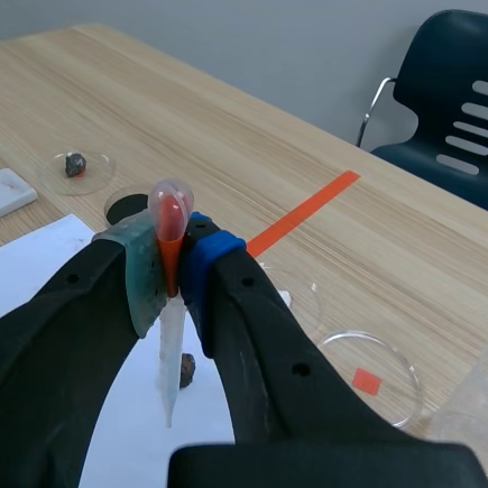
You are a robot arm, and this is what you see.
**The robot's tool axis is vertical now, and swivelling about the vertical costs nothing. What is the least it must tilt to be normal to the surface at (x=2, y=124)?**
0°

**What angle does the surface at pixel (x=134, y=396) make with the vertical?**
90°

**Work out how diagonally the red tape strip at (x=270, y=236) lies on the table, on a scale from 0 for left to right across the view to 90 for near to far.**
49°

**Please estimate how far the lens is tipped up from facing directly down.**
45°

